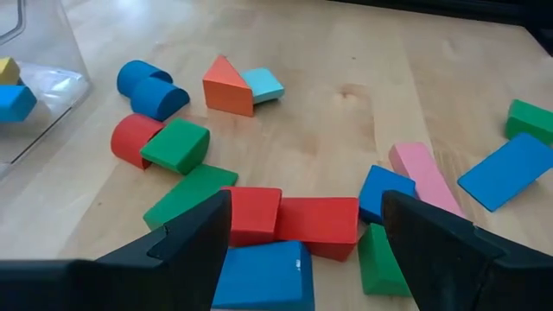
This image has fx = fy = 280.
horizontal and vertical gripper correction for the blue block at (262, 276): left by 1 inch / down by 2 inches
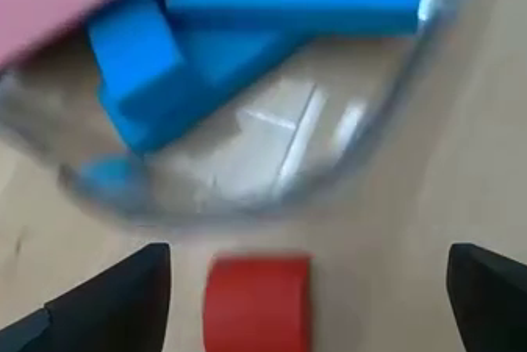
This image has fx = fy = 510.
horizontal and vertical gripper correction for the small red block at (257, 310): left by 0 inches / down by 1 inch
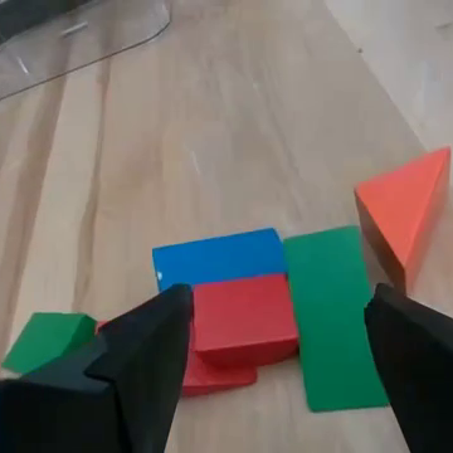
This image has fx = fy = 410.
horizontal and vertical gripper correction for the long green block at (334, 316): right by 1 inch / down by 1 inch
